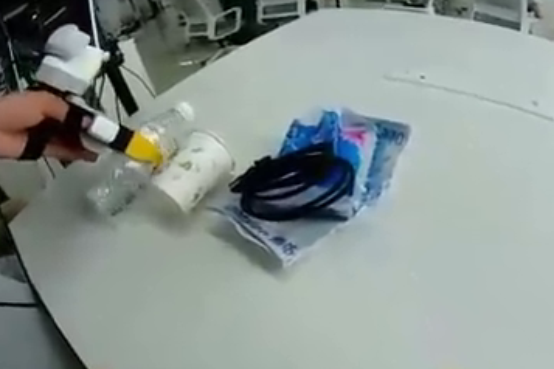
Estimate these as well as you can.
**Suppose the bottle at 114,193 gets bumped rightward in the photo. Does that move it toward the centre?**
yes

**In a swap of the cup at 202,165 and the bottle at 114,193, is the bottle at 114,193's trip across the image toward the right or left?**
right

